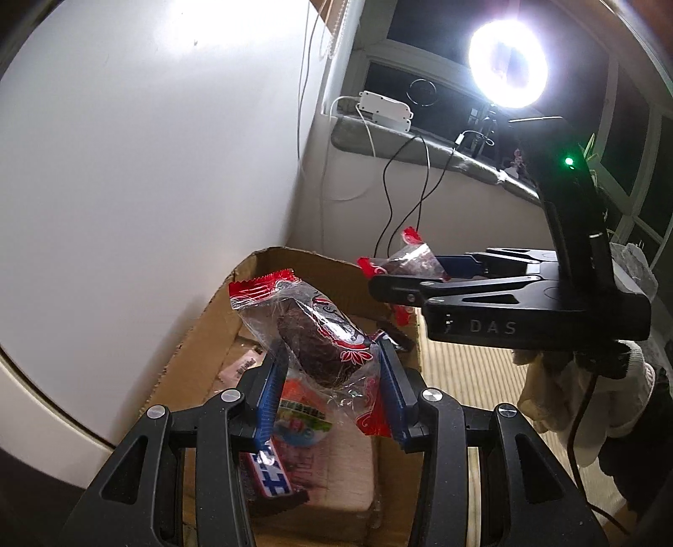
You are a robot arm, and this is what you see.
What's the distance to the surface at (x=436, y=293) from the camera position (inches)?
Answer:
4.9 inches
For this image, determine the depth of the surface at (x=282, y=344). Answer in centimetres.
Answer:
10.8 centimetres
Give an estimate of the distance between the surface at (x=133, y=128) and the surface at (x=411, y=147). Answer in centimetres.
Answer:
55.4 centimetres
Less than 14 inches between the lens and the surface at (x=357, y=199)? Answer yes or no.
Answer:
no
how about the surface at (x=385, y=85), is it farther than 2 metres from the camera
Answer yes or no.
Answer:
no
